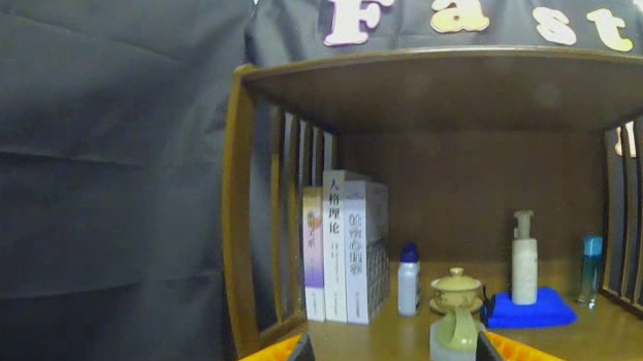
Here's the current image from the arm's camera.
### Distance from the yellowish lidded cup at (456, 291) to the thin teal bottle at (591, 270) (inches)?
9.2 inches.

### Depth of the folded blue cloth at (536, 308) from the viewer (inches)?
15.5 inches.

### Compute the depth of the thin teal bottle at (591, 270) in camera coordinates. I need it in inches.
15.4 inches.

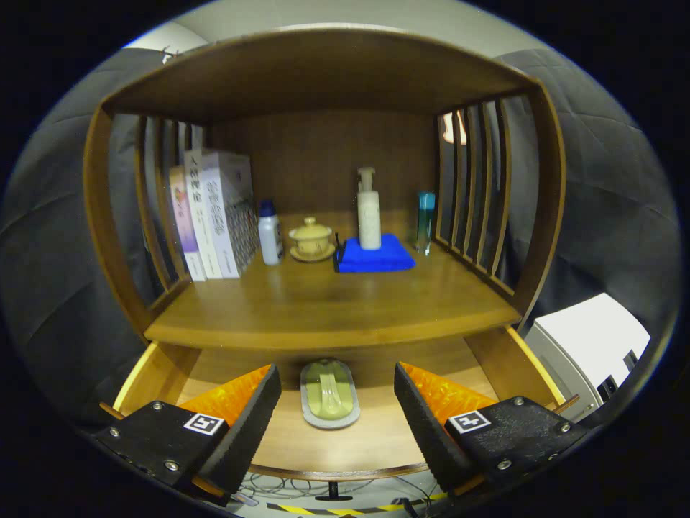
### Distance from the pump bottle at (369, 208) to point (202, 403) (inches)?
16.6 inches.

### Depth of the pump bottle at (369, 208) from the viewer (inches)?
17.2 inches.

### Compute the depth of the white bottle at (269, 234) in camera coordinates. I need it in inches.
15.7 inches.

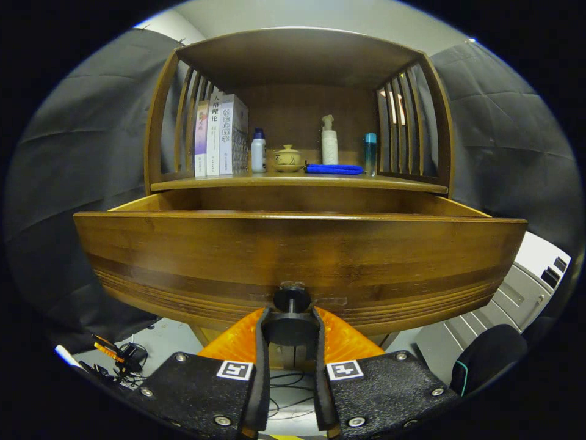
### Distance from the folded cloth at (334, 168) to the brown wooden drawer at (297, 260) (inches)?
14.5 inches.

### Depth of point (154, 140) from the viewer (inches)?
10.1 inches.

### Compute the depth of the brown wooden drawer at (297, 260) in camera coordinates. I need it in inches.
5.3 inches.

